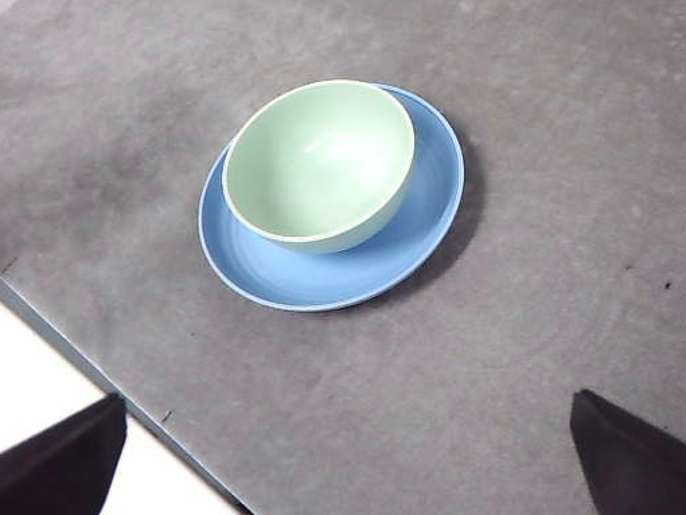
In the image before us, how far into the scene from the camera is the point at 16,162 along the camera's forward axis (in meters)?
0.58

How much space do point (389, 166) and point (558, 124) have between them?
0.415ft

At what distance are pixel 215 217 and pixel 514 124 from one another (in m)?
0.23

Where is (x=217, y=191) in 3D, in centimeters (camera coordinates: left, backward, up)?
(9.8, -47.3, 5.1)

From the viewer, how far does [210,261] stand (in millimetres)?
432

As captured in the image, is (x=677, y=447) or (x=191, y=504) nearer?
(x=677, y=447)

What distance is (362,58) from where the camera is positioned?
530 millimetres

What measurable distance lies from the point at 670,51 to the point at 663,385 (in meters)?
0.25

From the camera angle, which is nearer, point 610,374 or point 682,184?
point 610,374

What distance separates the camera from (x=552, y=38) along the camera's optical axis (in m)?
0.48

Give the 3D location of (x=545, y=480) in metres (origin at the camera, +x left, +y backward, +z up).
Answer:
(-0.110, -0.330, -0.122)

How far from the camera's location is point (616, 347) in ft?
1.16

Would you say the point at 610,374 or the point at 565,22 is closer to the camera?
the point at 610,374

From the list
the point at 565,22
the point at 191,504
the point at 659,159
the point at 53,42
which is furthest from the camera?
the point at 53,42

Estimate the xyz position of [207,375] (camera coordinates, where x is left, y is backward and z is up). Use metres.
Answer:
(0.093, -0.417, -0.082)

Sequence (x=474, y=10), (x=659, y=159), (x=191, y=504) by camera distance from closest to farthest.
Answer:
(x=191, y=504) < (x=659, y=159) < (x=474, y=10)

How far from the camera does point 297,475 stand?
0.37 metres

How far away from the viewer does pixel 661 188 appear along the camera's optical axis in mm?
394

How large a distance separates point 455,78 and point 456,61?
19mm

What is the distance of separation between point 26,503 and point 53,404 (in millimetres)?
389

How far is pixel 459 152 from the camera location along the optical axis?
42.1 centimetres

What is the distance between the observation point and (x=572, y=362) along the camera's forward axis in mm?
355

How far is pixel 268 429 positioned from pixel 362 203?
17.1cm
